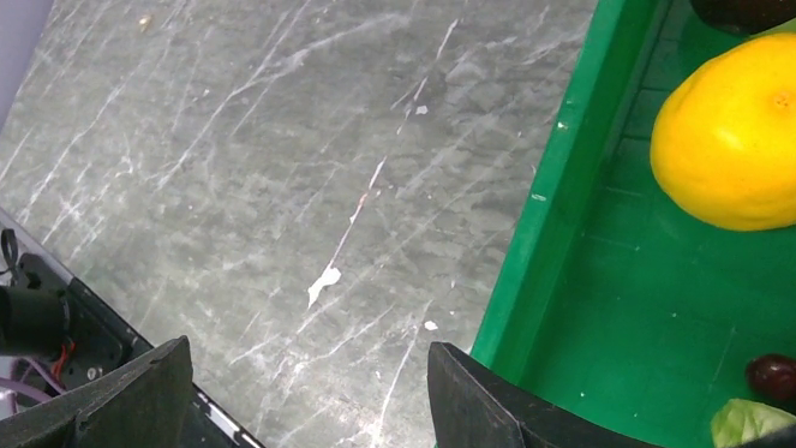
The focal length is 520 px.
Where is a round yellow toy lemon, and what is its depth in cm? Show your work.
Location: (738, 147)
Edges: (740, 45), (740, 230)
Size in pixels = 230 - 45 = 185 px
Real size ≈ 7.4 cm
Distance = focal length × real size / size in pixels = 520 × 7.4 / 185 = 20.8 cm
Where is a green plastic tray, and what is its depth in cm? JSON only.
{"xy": [644, 297], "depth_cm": 26.4}
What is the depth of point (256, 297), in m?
0.391
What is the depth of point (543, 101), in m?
0.305
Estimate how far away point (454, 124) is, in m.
0.331
